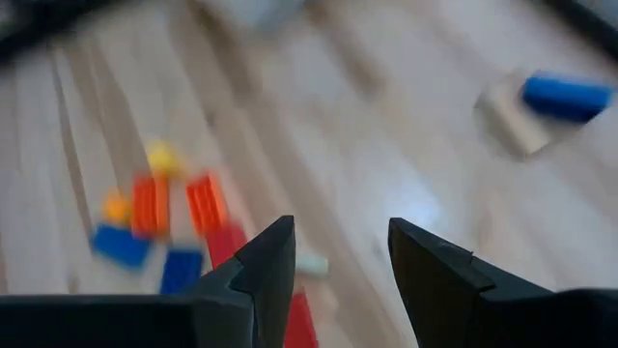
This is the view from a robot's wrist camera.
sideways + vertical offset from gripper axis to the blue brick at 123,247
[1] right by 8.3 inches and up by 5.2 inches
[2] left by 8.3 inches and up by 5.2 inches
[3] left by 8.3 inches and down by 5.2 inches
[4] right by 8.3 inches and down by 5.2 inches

[3]

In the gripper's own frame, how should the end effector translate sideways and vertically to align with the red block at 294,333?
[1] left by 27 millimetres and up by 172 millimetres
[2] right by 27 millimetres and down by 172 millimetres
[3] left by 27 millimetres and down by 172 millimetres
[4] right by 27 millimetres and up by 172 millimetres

[3]

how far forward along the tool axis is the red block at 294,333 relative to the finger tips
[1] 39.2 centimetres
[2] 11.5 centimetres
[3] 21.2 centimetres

[2]

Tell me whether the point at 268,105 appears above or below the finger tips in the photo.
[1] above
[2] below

[1]

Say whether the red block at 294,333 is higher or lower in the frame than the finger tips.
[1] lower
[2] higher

[1]

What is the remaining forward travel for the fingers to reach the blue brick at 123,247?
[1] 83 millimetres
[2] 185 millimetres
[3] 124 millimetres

[2]

